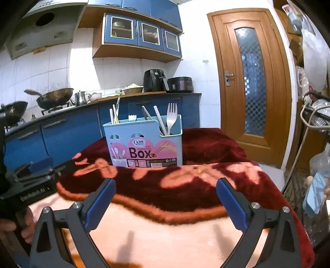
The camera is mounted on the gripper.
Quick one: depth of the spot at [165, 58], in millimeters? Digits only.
1413

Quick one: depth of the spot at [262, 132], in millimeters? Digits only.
1104

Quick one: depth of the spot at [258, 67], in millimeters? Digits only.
881

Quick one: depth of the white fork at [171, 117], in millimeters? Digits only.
303

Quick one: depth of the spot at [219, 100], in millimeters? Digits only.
1343

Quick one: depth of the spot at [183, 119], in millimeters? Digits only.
1328

